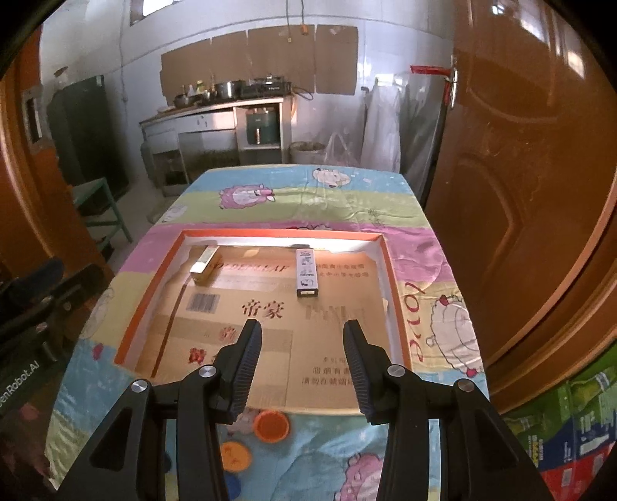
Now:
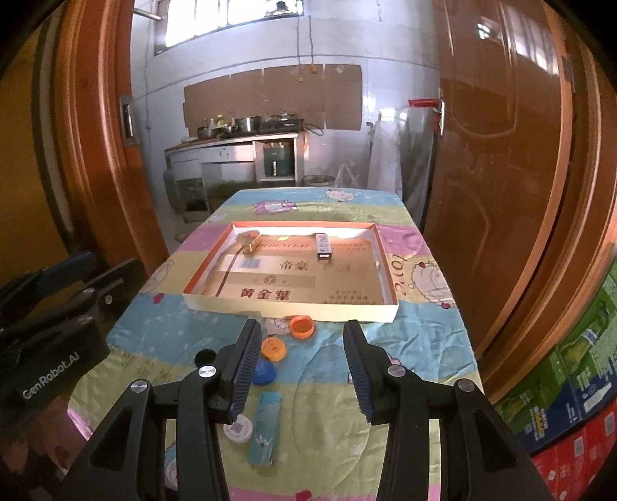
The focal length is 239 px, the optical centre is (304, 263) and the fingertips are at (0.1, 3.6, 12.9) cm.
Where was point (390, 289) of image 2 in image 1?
[403, 353]
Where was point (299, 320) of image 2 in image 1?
[268, 414]
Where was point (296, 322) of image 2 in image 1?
[264, 417]
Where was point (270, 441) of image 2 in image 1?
out of view
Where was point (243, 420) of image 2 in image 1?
out of view
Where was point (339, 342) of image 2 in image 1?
[326, 448]
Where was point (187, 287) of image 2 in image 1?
[122, 343]
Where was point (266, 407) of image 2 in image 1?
out of view
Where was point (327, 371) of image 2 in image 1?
[307, 489]
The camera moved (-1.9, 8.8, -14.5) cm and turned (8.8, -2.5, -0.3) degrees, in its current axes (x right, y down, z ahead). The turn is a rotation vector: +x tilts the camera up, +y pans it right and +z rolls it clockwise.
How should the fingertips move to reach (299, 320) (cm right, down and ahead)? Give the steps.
Match in image 1: (268, 414)
Lens distortion: too large to triangulate
Depth by eye ≈ 30.1 cm
Right of the camera = (x − centre x) × depth / focal length = (299 − 304) × 30.1 / 239 = -0.6 cm
Down from the camera = (y − centre y) × depth / focal length = (320 − 263) × 30.1 / 239 = 7.2 cm
Offset = (right, down, depth) − fingertips = (-0.6, 7.2, 30.1) − (0.1, 3.6, 12.9) = (-0.7, 3.6, 17.2) cm
Would closing now pinch that exact spot? no
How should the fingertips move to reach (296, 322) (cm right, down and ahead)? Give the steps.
Match in image 1: (264, 417)
Lens distortion: too large to triangulate
Depth by eye ≈ 29.9 cm
Right of the camera ≈ -1.0 cm
Down from the camera ≈ 7.6 cm
Offset = (right, down, depth) − fingertips = (-1.0, 7.6, 29.9) − (0.1, 3.6, 12.9) = (-1.1, 4.0, 17.0) cm
Would closing now pinch that exact spot? no
